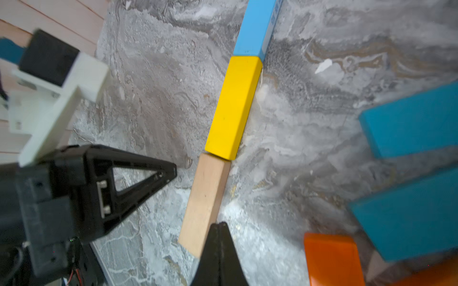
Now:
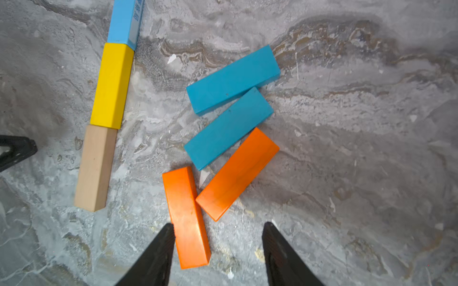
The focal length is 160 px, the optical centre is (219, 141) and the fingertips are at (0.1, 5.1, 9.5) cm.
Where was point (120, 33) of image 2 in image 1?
[250, 43]
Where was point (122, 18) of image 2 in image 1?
[255, 25]
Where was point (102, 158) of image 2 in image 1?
[214, 197]
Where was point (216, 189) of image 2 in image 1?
out of view
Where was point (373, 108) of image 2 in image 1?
out of view
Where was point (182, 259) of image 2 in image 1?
out of view
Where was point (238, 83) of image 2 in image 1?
out of view
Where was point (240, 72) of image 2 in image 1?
out of view
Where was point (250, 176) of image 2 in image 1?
out of view
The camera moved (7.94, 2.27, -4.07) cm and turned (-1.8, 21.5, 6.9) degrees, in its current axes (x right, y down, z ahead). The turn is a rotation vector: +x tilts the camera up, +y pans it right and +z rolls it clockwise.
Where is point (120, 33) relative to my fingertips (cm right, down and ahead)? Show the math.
Match in image 1: (250, 43)
Lens distortion: small
With the camera's turn undone = (250, 43) rotated by (1.8, -21.5, -6.9) degrees = (177, 35)
Shift in x = 177 − 120 = 57 px
Pixels from centre = 177 − 219 = -42 px
Depth = (focal length × move right − pixels from centre × move ahead) ÷ shift = (160 × 7.94 − (-42) × (-4.07)) ÷ 57 = (1270.4 − 170.94) ÷ 57 = 1099.46 ÷ 57 = 19.3 cm
Right of the camera ≈ -12.0 cm
Down from the camera ≈ -12.1 cm
Offset = (right, down, depth) − fingertips = (-12.0, -12.1, 19.3) − (0.1, 5.1, 9.5) = (-12.1, -17.2, 9.8) cm
Between the fingers? no
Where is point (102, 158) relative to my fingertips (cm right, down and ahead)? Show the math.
Match in image 1: (214, 197)
Lens distortion: small
With the camera's turn undone = (214, 197) rotated by (1.8, -21.5, -6.9) degrees = (158, 200)
Shift in x = 158 − 102 = 56 px
Pixels from centre = 158 − 219 = -61 px
Depth = (focal length × move right − pixels from centre × move ahead) ÷ shift = (160 × 7.94 − (-61) × (-4.07)) ÷ 56 = (1270.4 − 248.27) ÷ 56 = 1022.13 ÷ 56 = 18.3 cm
Right of the camera = (x − centre x) × depth ÷ focal length = (102 − 219) × 18.3 ÷ 160 = -13.4 cm
Down from the camera = (y − centre y) × depth ÷ focal length = (158 − 141) × 18.3 ÷ 160 = 1.9 cm
Offset = (right, down, depth) − fingertips = (-13.4, 1.9, 18.3) − (0.1, 5.1, 9.5) = (-13.5, -3.2, 8.8) cm
Between the fingers? no
